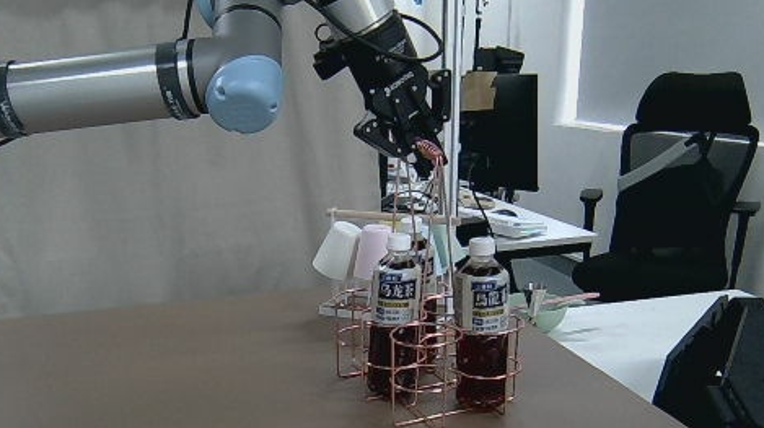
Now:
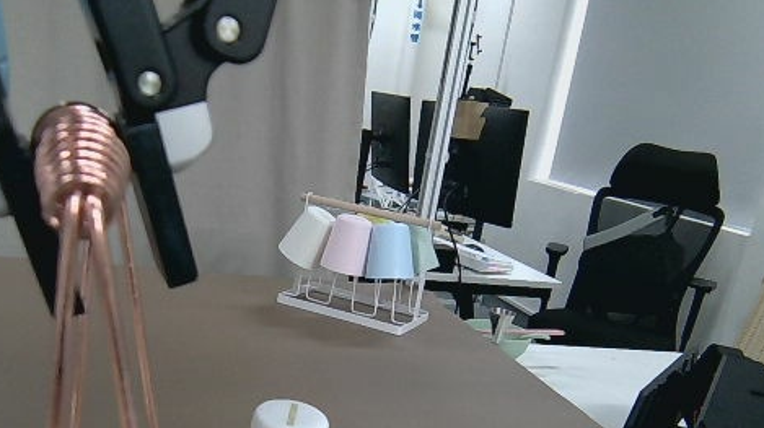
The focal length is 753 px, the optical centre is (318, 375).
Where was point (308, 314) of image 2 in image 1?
[348, 323]
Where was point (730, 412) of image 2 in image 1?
[755, 363]
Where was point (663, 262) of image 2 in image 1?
[703, 190]
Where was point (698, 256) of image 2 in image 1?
[737, 178]
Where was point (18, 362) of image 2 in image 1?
[100, 417]
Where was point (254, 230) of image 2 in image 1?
[289, 237]
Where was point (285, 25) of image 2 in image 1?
[287, 39]
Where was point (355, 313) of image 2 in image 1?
hidden
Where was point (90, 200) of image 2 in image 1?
moved
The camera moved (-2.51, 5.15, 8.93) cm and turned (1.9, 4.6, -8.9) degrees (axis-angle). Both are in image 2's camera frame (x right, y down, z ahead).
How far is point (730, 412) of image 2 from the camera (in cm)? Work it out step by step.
In image 1: (755, 363)
Lens distortion: small
Corrected for the turn = (755, 363) rotated by (-1.9, -4.6, 8.9) degrees = (673, 448)
Disparity in x = 673 - 730 = -57 px
Pixels from centre = 673 - 318 = 355 px
Depth = (focal length × move right - pixels from centre × move ahead) / disparity = (753 × (-2.51) - 355 × 8.93) / (-57) = (-1890.03 - 3170.15) / (-57) = -5060.18 / (-57) = 88.8 cm
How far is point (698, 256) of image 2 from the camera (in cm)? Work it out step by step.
In image 1: (737, 178)
Lens distortion: small
Corrected for the turn = (737, 178) rotated by (-1.9, -4.6, 8.9) degrees = (681, 271)
Disparity in x = 681 - 698 = -17 px
Pixels from centre = 681 - 318 = 363 px
Depth = (focal length × move right - pixels from centre × move ahead) / disparity = (753 × (-2.51) - 363 × 8.93) / (-17) = (-1890.03 - 3241.59) / (-17) = -5131.62 / (-17) = 301.9 cm
